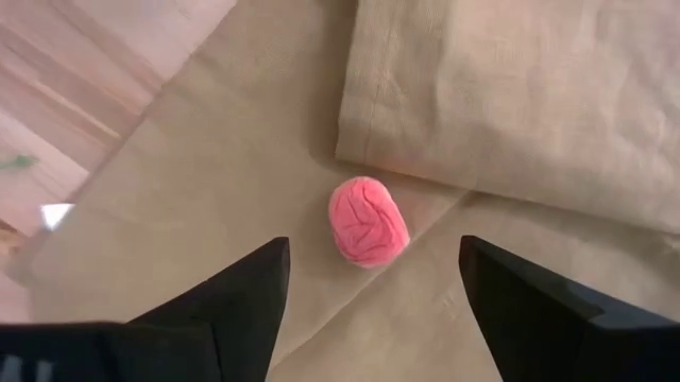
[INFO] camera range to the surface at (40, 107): 136 millimeters
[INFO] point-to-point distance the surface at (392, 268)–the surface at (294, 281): 43 millimeters
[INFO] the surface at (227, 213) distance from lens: 141 millimeters
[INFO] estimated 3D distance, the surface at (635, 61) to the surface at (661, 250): 87 millimeters
